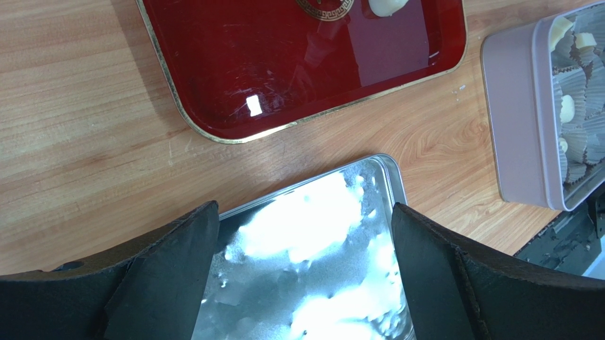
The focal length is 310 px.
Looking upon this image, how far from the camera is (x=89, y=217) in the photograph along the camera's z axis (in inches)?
6.13

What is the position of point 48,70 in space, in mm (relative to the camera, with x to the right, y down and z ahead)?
(-122, -48, 143)

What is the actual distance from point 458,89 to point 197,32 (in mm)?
234

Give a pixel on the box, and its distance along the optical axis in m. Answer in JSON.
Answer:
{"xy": [522, 120], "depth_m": 0.286}

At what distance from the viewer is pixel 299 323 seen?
22.0 centimetres

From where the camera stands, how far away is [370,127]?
240mm

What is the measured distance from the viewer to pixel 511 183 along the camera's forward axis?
317 mm

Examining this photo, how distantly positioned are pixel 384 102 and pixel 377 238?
4.32 inches

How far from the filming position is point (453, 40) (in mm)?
258

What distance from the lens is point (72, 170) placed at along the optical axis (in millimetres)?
151

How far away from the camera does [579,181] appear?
341mm

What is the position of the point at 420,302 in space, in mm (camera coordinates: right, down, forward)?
(41, 47, 111)

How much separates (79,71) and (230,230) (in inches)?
4.50

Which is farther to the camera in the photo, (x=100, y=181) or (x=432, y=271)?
(x=100, y=181)

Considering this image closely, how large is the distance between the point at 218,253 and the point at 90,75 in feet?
0.385

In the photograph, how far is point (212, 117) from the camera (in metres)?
0.180

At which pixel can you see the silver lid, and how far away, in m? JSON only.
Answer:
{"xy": [319, 269], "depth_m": 0.225}

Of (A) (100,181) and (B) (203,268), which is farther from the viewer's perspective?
(A) (100,181)

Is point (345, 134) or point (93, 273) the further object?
point (345, 134)
